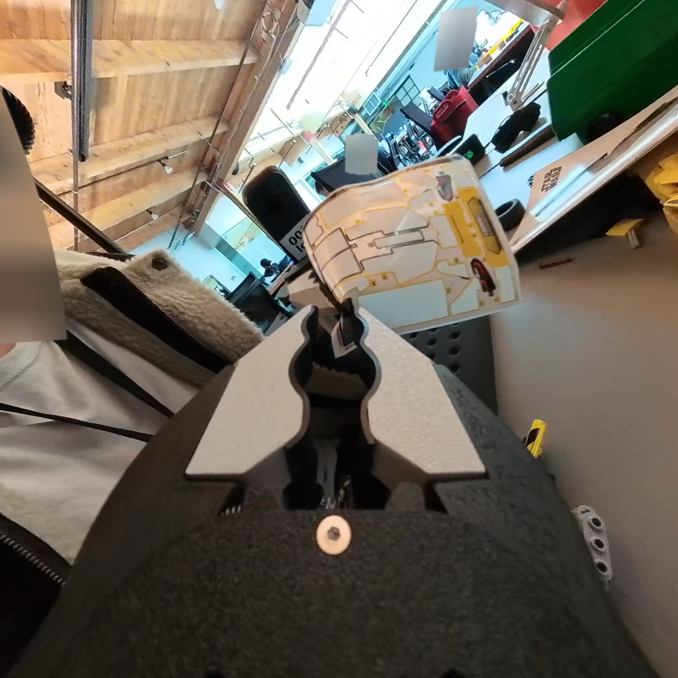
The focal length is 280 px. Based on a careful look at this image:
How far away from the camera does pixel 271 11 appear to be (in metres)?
3.872

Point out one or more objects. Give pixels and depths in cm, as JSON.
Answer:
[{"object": "small peeled sticker", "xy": [341, 339], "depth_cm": 15.4}]

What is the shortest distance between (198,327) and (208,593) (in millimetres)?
265

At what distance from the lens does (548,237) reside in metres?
0.304

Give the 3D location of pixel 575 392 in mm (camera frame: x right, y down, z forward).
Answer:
(149, 34, 179)

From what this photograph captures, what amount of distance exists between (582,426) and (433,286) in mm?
121

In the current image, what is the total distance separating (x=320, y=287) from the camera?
6.62 inches

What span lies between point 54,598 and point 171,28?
5.006 meters

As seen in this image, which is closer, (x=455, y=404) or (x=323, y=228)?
(x=455, y=404)

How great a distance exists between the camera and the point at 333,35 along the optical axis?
4.606 m

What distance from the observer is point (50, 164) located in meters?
3.098

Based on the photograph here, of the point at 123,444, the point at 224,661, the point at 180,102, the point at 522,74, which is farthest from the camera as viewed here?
the point at 180,102

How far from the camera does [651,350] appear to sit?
16.5 cm

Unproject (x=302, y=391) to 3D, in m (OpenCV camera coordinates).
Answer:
(-0.011, 0.016, 0.087)

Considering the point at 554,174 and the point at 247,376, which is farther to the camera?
the point at 554,174

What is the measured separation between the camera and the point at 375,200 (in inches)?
6.13

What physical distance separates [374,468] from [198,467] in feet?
0.137

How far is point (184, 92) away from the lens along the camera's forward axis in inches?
157.24
